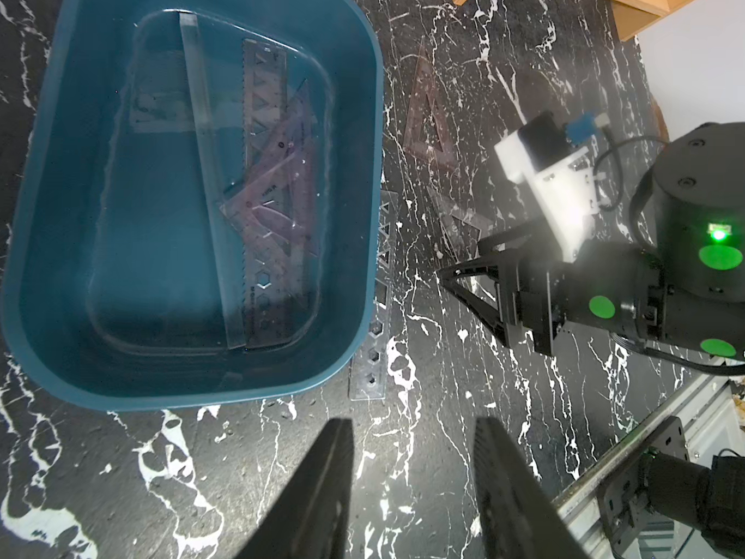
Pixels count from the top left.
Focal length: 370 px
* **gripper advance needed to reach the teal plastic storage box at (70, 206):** 4.4 in
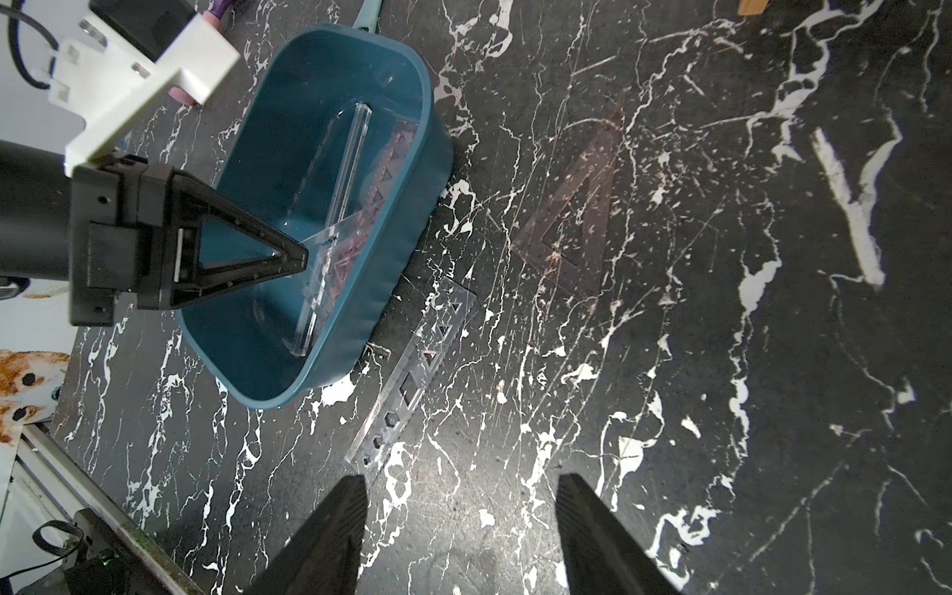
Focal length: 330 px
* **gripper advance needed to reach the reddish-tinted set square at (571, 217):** 6.5 in
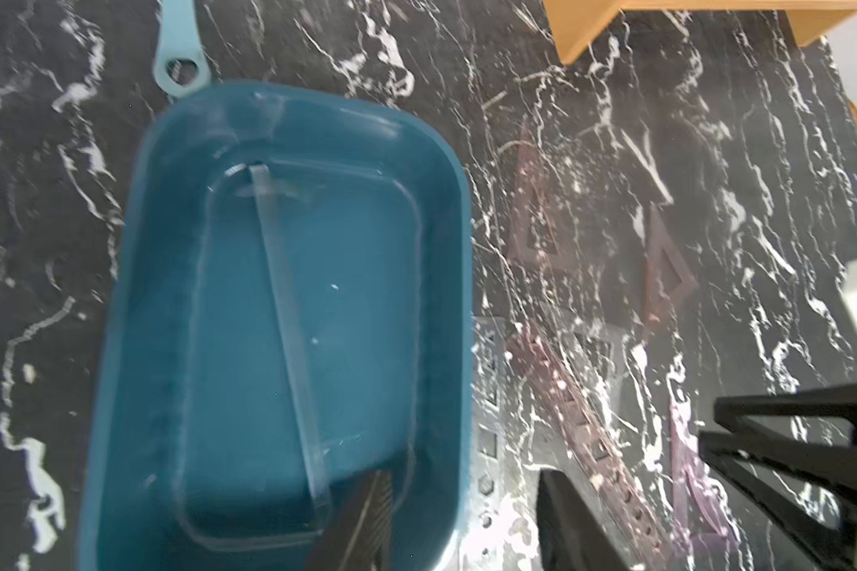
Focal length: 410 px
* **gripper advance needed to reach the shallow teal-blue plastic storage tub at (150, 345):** 4.1 in
